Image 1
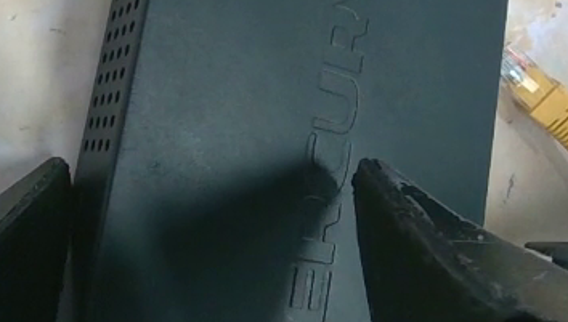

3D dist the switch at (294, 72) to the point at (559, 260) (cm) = 9.4
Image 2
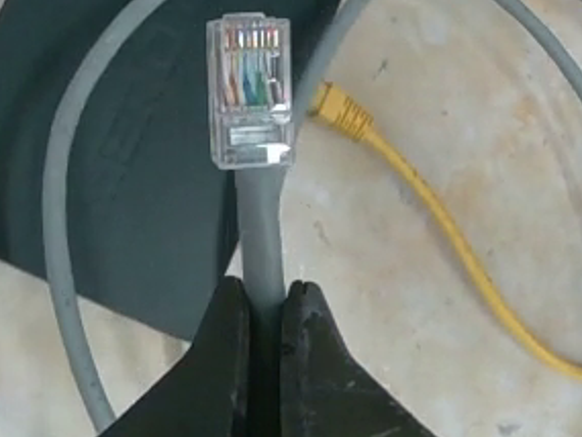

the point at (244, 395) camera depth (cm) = 9.5
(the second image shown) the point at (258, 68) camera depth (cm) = 12.7
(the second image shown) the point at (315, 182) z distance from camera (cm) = 33.3
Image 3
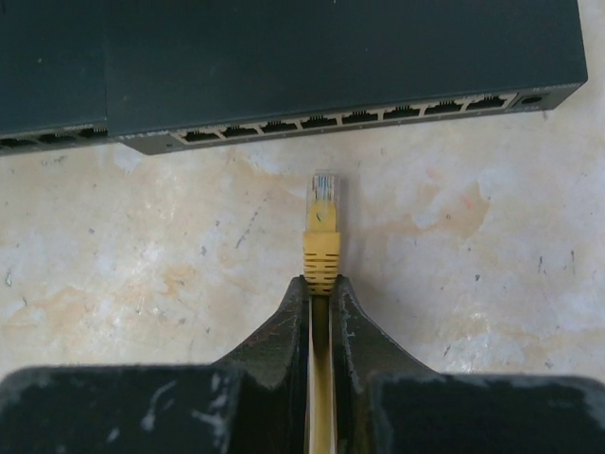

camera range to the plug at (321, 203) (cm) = 14.4
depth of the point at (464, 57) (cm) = 12.7
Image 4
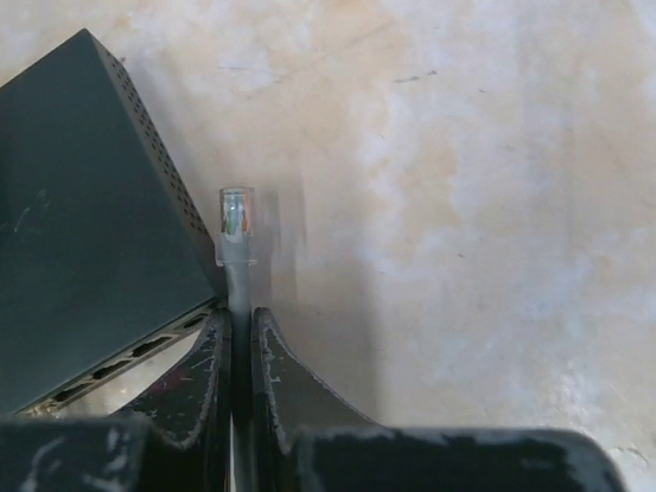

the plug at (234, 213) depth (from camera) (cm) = 13.6
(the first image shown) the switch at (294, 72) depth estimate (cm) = 15.1
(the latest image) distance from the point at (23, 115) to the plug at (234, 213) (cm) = 8.1
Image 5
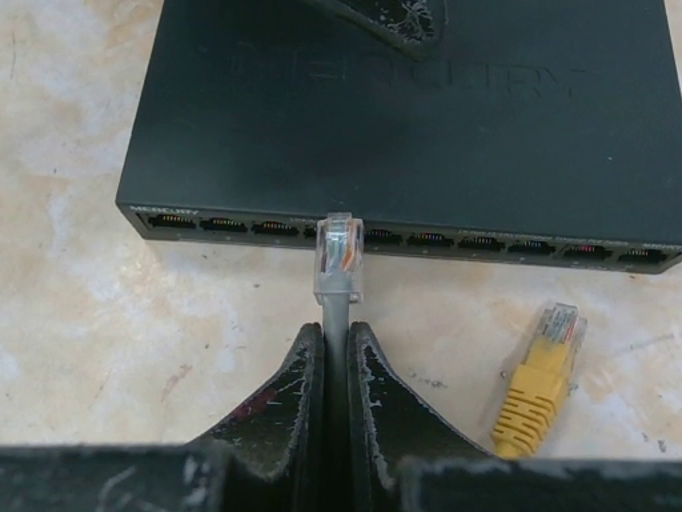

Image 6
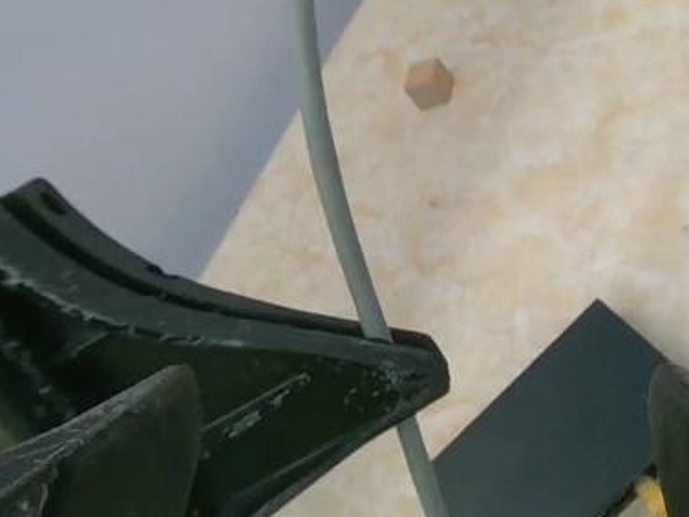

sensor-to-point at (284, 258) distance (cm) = 72.4
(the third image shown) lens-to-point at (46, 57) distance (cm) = 15.3
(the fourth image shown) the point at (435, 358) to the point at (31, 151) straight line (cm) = 13.6
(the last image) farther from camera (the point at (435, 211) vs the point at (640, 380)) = point at (435, 211)
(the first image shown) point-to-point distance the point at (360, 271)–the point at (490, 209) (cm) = 7.5
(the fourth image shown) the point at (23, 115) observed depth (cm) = 15.2
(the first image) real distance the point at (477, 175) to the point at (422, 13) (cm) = 4.3
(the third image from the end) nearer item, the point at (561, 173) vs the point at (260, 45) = point at (561, 173)
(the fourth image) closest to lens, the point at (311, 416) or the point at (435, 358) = point at (311, 416)
